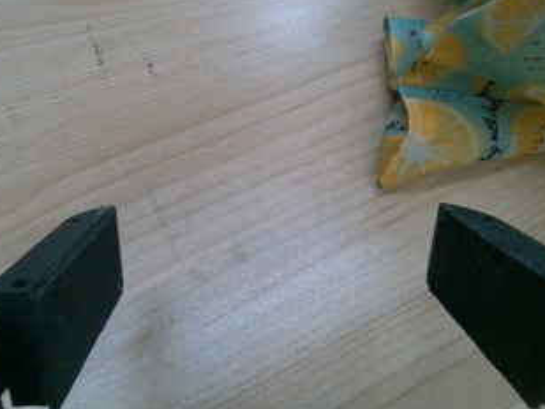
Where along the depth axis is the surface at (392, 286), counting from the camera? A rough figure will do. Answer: 137 mm
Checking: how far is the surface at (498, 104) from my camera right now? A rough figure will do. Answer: 166 mm
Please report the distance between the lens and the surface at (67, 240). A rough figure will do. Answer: 75 mm
